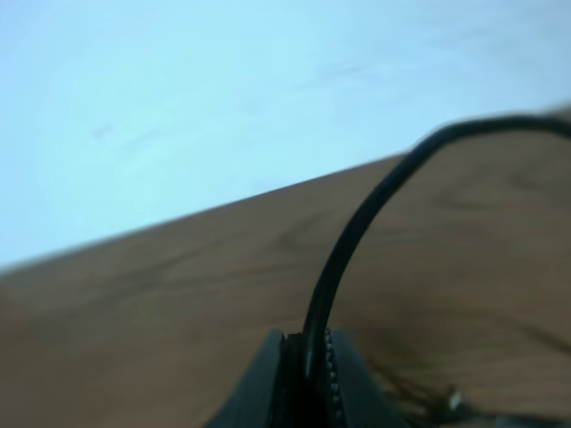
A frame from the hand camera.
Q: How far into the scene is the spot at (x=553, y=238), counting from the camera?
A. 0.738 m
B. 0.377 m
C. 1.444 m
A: B.
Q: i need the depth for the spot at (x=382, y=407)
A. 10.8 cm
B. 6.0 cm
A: B.
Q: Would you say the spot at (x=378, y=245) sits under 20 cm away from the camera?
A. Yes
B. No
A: B.
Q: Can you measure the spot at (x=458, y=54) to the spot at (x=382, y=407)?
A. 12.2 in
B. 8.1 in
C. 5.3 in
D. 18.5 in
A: D.
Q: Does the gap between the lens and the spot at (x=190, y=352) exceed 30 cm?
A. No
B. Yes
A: B.
